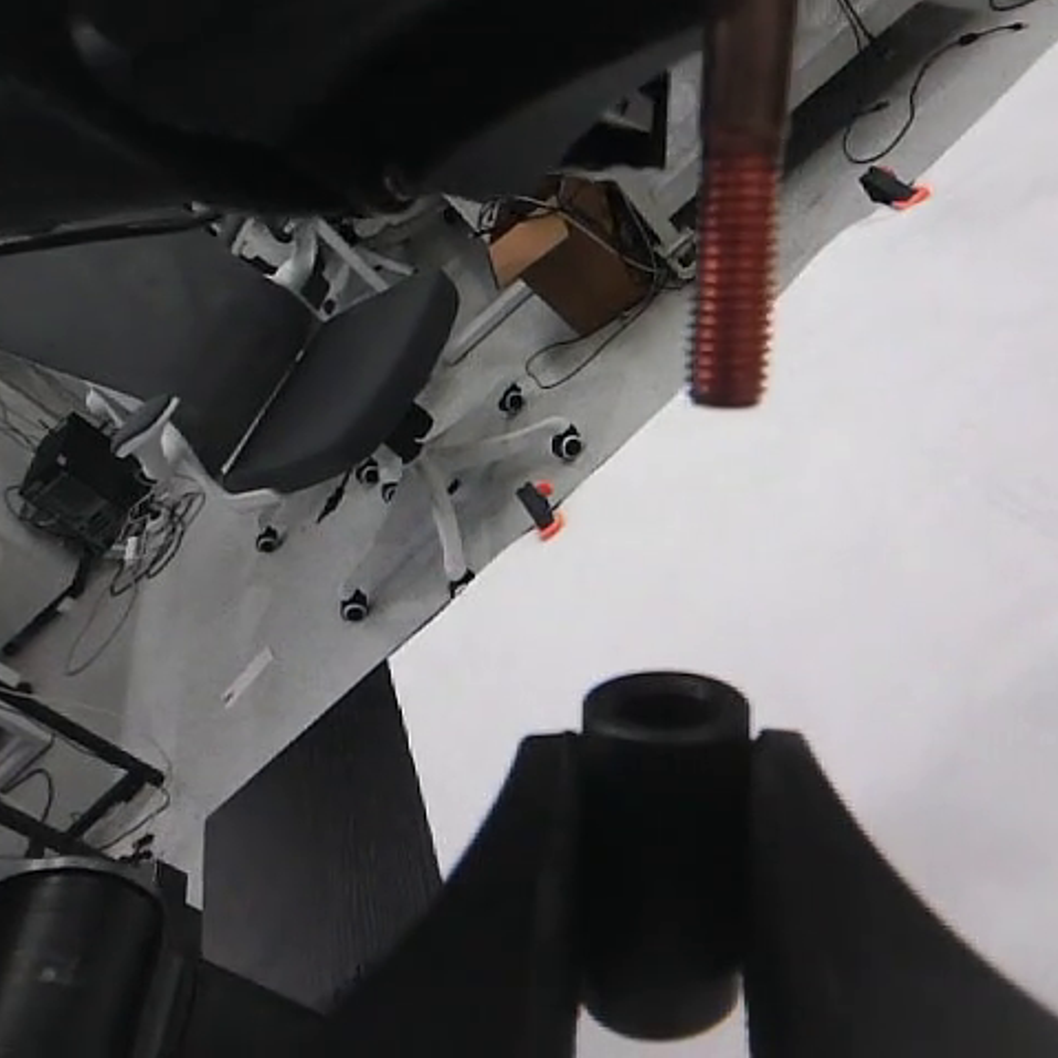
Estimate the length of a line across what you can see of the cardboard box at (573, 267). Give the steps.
Physical size ≈ 30.7 cm
Edges: (541, 209), (604, 323)
Apparent size = sqrt((604 - 541)^2 + (323 - 209)^2) = 130 px
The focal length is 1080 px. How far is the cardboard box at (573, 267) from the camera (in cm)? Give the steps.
Depth = focal length * physical size / apparent size = 1080 * 30.7 / 130 = 255.0 cm
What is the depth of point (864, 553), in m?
0.493
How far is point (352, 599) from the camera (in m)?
2.567
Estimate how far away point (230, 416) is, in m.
2.294
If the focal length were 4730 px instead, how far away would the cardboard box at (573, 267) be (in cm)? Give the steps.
Depth = focal length * physical size / apparent size = 4730 * 30.7 / 130 = 1117.0 cm
